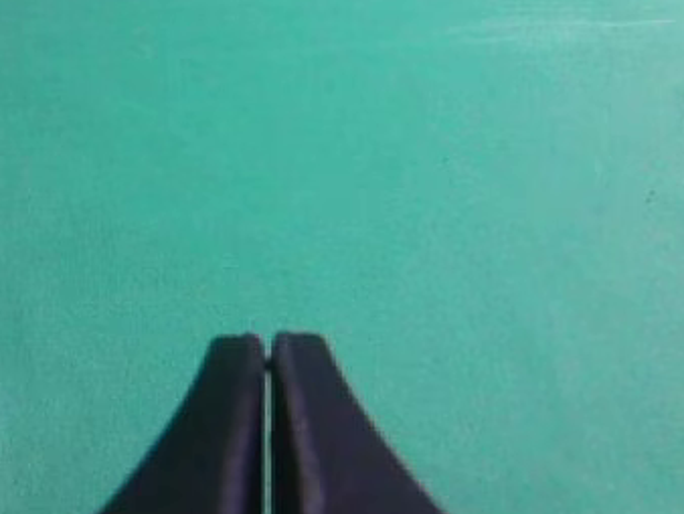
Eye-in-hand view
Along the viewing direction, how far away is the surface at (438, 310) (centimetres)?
Roughly 29.9 centimetres from the viewpoint.
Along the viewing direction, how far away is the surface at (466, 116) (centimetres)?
Roughly 35.6 centimetres from the viewpoint.
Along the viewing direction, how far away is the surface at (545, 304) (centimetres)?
Roughly 30.0 centimetres from the viewpoint.
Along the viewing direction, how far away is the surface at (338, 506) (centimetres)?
Roughly 8.3 centimetres from the viewpoint.
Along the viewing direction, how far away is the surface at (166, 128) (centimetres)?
Roughly 35.1 centimetres from the viewpoint.
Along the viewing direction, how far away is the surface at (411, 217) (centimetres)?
Roughly 32.4 centimetres from the viewpoint.
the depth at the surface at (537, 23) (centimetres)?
It's roughly 39.4 centimetres from the lens.
